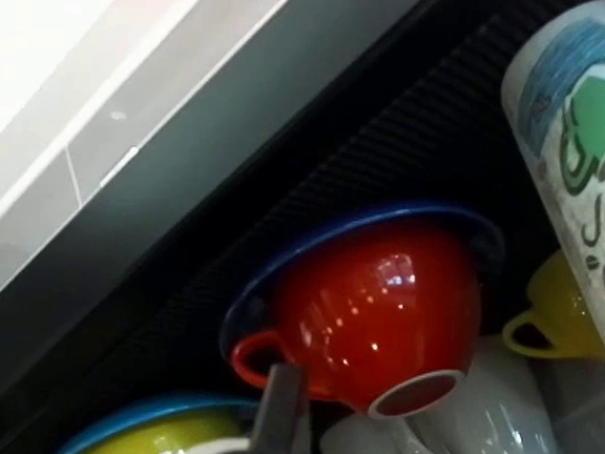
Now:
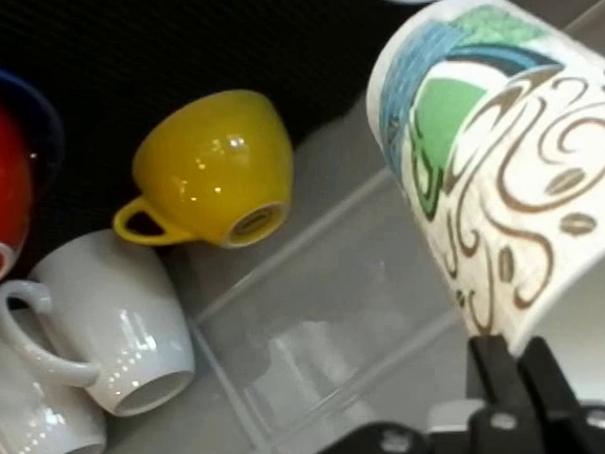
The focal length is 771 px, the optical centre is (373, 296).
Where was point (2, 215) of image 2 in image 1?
[456, 339]
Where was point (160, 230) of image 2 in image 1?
[548, 345]
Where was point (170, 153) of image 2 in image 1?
[569, 272]
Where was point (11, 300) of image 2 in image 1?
hidden
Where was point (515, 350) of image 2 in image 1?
moved
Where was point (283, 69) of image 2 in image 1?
out of view
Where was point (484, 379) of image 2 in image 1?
on the gripper
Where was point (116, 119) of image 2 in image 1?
[527, 240]
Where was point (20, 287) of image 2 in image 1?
hidden
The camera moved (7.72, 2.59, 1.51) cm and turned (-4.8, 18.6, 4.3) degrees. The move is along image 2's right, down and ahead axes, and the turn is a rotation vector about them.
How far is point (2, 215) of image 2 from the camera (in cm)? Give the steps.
Same point in image 1: (456, 339)
Lens distortion: small
Corrected for the turn = (456, 339) rotated by (4.8, -18.6, -4.3) degrees = (203, 277)
Disparity in x = 203 - 2 = 201 px
Pixels from centre = 203 - 373 = -170 px
Depth = (focal length * move right - pixels from centre * move ahead) / disparity = (771 * 7.72 - (-170) * 1.51) / 201 = (5952.12 - (-256.7)) / 201 = 6208.82 / 201 = 30.9 cm
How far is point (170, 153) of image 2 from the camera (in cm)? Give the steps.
Same point in image 1: (569, 272)
Lens distortion: small
Corrected for the turn = (569, 272) rotated by (4.8, -18.6, -4.3) degrees = (310, 203)
Disparity in x = 310 - 170 = 140 px
Pixels from centre = 310 - 373 = -63 px
Depth = (focal length * move right - pixels from centre * move ahead) / disparity = (771 * 7.72 - (-63) * 1.51) / 140 = (5952.12 - (-95.13)) / 140 = 6047.25 / 140 = 43.2 cm
